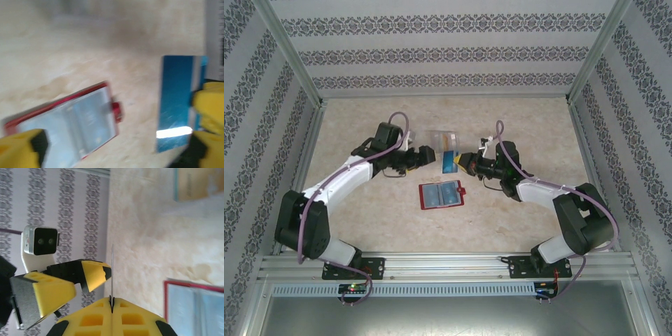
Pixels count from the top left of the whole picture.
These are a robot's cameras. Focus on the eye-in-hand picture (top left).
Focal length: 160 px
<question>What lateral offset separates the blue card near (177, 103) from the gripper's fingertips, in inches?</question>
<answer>2.1 inches to the right</answer>
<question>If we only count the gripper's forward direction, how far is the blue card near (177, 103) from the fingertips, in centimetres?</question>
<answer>4.8 centimetres</answer>
